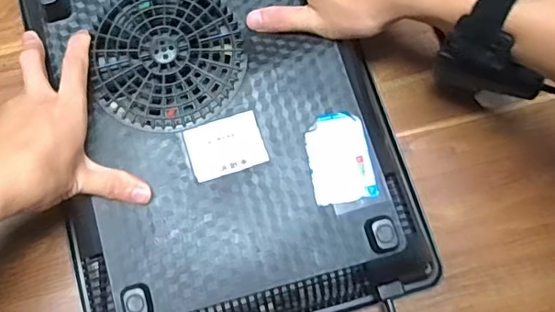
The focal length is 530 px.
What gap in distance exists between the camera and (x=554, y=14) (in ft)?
1.049

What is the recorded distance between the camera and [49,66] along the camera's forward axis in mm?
406

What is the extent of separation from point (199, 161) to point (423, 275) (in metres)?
0.187

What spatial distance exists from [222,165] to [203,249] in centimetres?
6.2

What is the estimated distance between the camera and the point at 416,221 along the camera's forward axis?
1.443ft

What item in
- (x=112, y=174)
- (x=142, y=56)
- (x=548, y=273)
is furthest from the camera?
(x=548, y=273)

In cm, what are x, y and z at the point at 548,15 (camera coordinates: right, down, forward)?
(15.0, -8.0, 32.1)

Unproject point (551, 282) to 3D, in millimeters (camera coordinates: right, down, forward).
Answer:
(212, 98, 459)

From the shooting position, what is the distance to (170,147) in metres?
0.394

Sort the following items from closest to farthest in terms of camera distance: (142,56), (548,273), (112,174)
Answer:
(112,174)
(142,56)
(548,273)

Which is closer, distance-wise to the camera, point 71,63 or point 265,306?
point 71,63

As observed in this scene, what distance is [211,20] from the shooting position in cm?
41.8

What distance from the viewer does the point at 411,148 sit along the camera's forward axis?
46.1cm

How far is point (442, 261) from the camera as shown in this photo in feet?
1.478

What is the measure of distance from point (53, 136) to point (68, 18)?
0.440 ft

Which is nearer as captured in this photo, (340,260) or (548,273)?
(340,260)

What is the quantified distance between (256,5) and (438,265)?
0.818 ft

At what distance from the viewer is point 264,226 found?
1.280ft

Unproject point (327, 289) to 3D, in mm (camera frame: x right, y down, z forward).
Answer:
(38, 105, 437)

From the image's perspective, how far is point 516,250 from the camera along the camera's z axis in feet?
1.513

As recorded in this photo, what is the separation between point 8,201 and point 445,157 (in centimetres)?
33.8

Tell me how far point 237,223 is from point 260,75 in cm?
11.5

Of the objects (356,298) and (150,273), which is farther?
(356,298)
